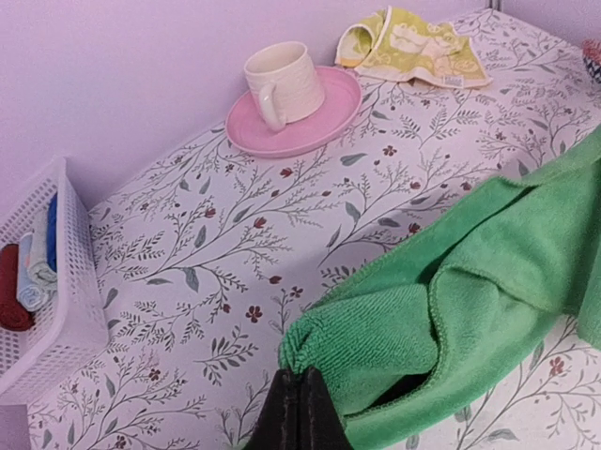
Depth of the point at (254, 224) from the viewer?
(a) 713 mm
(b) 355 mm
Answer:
b
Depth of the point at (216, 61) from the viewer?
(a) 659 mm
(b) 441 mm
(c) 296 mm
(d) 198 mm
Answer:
b
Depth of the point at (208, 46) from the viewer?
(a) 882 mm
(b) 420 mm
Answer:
b
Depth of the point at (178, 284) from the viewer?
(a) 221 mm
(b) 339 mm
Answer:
b
